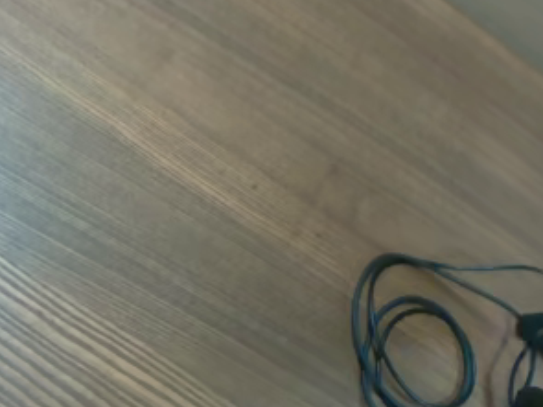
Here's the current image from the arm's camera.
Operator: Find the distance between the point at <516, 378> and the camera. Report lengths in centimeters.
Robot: About 51.4 centimeters.
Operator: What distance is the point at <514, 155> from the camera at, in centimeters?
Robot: Close to 62.3 centimeters.
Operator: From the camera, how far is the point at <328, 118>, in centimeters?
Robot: Close to 53.7 centimeters.
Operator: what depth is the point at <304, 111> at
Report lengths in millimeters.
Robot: Depth: 528 millimeters.
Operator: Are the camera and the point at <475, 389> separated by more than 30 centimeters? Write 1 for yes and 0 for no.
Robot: 1
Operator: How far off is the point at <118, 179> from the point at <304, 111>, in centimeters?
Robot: Around 18.3 centimeters.
